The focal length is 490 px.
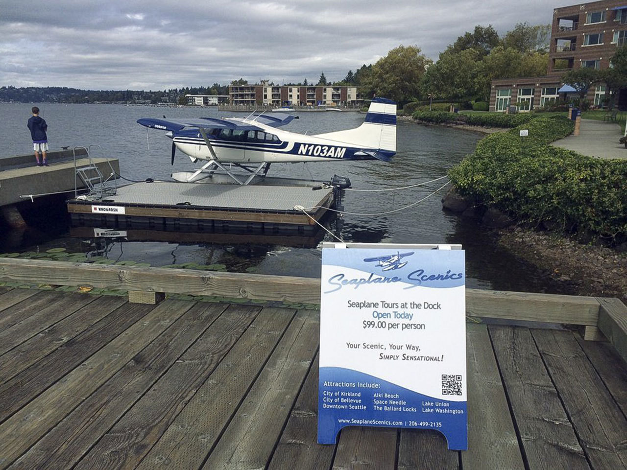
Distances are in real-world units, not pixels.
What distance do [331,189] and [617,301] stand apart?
39.2ft

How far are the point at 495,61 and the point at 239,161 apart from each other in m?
74.6

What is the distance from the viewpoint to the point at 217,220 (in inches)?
525

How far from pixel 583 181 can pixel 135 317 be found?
394 inches

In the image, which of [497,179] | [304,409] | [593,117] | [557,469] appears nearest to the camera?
[557,469]

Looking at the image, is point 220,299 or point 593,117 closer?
point 220,299

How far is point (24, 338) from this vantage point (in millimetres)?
3818

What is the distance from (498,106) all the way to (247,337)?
7391 centimetres

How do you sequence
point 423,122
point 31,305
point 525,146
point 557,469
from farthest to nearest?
point 423,122
point 525,146
point 31,305
point 557,469

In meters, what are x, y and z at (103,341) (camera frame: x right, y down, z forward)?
(-1.60, 0.81, 3.76)

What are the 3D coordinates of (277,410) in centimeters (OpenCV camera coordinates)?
(-22, 103, 292)

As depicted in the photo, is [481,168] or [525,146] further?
[525,146]

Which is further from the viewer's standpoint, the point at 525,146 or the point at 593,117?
the point at 593,117

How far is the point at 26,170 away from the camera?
49.3ft

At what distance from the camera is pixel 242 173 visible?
731 inches

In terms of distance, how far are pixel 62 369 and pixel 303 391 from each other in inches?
65.3

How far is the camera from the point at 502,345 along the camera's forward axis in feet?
12.4

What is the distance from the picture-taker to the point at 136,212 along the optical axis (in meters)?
13.7

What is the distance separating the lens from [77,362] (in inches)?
136

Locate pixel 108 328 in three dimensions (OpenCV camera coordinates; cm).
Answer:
(-165, 76, 399)

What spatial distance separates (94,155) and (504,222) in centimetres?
2978

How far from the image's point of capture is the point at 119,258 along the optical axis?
38.9 feet

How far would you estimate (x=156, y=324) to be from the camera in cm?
405
